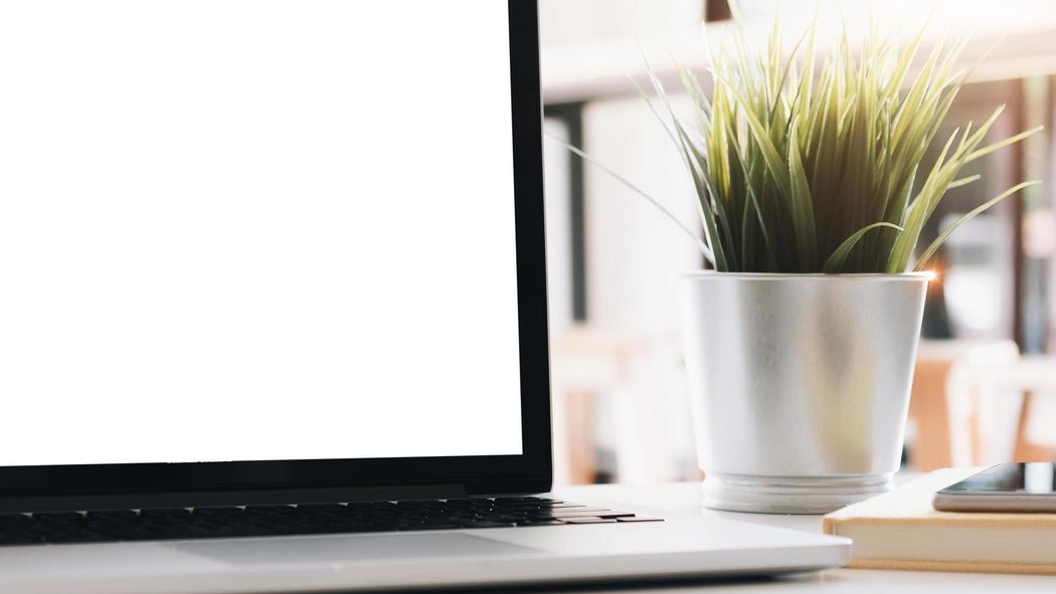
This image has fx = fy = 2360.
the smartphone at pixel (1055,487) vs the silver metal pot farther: The silver metal pot.
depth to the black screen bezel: 881 millimetres.
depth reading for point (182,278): 908 millimetres.
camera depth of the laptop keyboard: 831 millimetres.
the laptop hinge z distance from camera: 886 millimetres.
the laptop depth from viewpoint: 905 millimetres.
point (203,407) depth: 900 millimetres.
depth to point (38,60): 900 millimetres.
